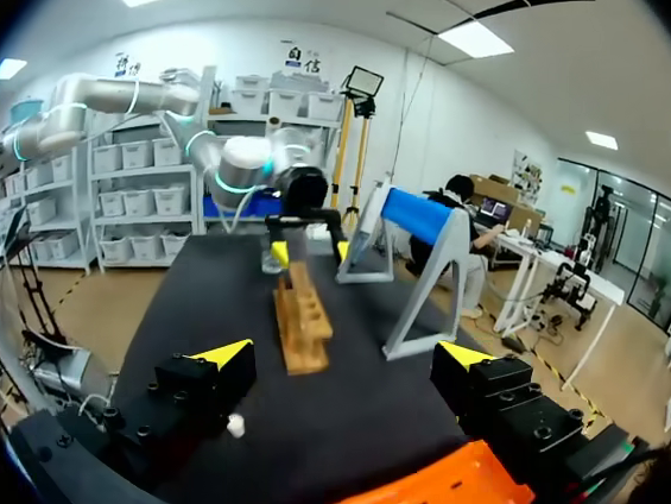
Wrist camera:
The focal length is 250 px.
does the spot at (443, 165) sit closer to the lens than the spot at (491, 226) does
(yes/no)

No.

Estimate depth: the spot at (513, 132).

3.07 metres.

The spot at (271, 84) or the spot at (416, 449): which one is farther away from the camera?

The spot at (271, 84).

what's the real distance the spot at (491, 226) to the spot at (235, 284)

1.99 metres.

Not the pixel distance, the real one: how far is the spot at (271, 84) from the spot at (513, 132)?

3.79 metres.

